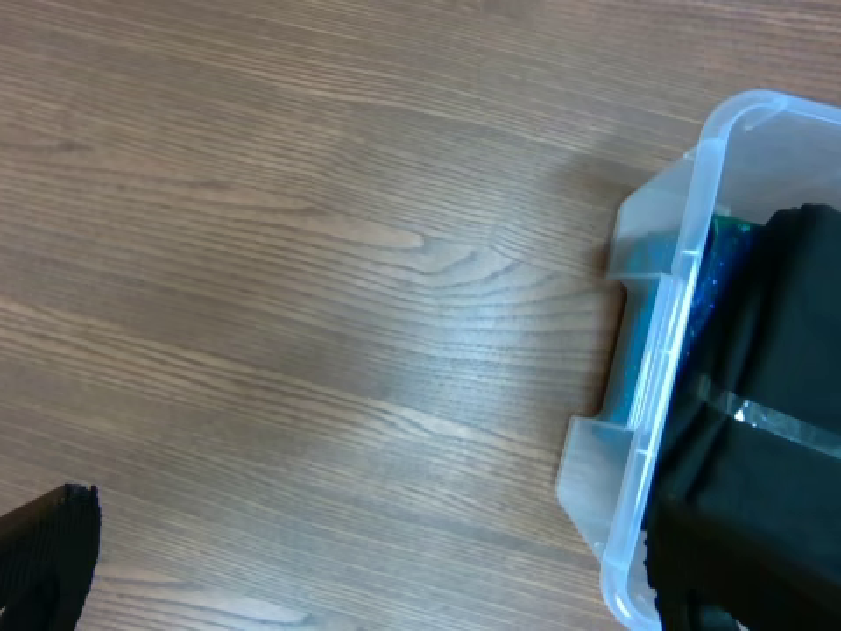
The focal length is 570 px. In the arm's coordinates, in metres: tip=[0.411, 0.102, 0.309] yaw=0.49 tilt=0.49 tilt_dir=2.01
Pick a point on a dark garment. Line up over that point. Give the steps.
Dark garment: pixel (813, 342)
Going straight down, the gripper lands at: (357, 378)
Offset right in the picture ≈ 0.261 m
Offset up in the picture ≈ 0.030 m
Picture right, in the arm's axes = (cos(yaw), sin(yaw)) = (cos(0.49), sin(0.49)) = (0.882, 0.471)
Picture up, in the arm's axes = (-sin(yaw), cos(yaw)) = (-0.471, 0.882)
Move = offset right · picture right + offset up · picture up = 0.261 · (0.882, 0.471) + 0.030 · (-0.471, 0.882) = (0.216, 0.149) m
New position = tip + move = (0.411, 0.102) + (0.216, 0.149) = (0.627, 0.251) m
Distance to move = √(0.216² + 0.149²) = 0.262 m
Lined up before moving (within 0.02 m)? 0.262 ≥ 0.02, so no
